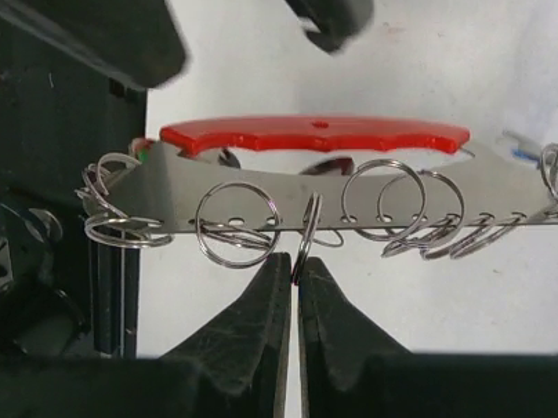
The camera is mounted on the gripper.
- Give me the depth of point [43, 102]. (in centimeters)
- 34.2 centimeters
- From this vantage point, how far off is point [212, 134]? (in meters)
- 0.186 meters
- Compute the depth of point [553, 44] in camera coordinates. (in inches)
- 9.4 inches
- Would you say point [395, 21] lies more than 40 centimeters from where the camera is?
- no
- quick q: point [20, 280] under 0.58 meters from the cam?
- yes
